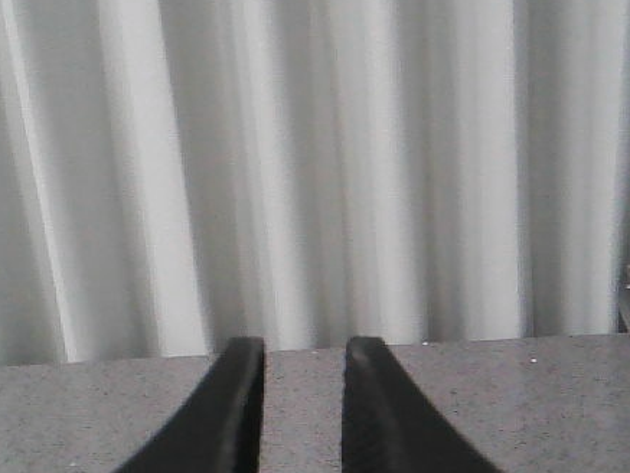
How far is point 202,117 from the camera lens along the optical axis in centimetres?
77.5

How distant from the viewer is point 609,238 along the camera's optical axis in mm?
808

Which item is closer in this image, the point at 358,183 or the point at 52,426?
the point at 52,426

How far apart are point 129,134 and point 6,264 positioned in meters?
0.222

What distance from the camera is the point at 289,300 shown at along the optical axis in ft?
2.681

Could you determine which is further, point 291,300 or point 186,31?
point 291,300

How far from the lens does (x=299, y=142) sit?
0.770 meters

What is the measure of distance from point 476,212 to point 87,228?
444 millimetres

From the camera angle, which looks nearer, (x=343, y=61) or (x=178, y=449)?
(x=178, y=449)

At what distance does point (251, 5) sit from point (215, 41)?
61mm

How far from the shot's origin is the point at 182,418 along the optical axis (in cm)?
8.9

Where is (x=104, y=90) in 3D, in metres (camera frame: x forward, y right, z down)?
(0.781, -0.234, -0.163)

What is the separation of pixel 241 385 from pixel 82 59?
2.431ft

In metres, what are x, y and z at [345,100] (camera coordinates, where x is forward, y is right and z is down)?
(0.777, 0.033, -0.151)

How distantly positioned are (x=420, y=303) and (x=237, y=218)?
0.232 m

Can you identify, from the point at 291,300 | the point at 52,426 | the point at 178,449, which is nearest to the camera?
the point at 178,449

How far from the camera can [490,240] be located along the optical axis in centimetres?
80.3

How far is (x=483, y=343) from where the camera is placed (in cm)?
74.6

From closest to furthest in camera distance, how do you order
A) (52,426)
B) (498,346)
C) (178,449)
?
1. (178,449)
2. (52,426)
3. (498,346)

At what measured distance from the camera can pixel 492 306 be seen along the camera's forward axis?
82.4cm

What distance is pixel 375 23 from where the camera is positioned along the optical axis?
0.728 metres

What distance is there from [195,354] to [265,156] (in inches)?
9.77

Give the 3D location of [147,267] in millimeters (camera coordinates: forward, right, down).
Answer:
(840, -199, 37)
